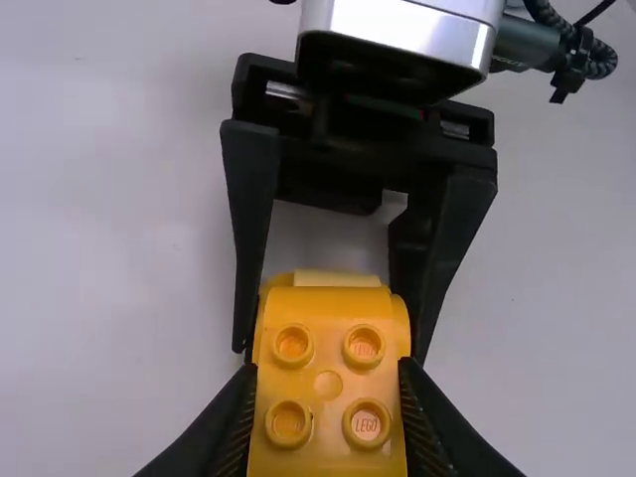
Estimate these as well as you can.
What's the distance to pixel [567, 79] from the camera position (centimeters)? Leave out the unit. 10.4
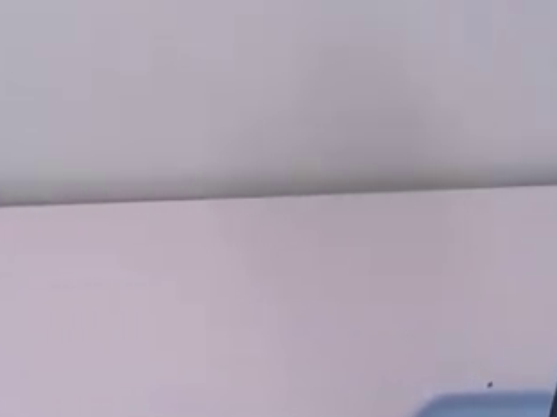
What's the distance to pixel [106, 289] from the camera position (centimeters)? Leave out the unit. 46.4
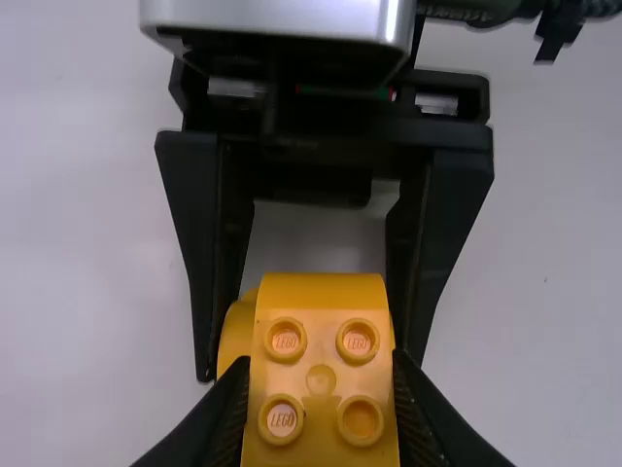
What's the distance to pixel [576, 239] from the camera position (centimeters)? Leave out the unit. 17.3
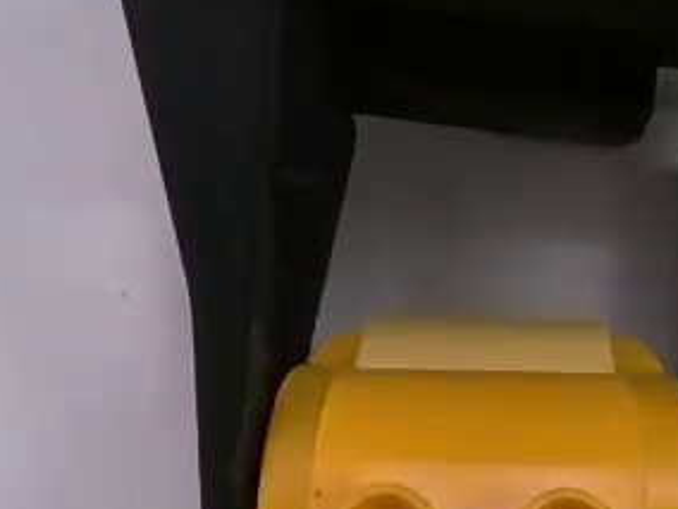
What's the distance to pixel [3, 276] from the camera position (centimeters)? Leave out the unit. 16.8
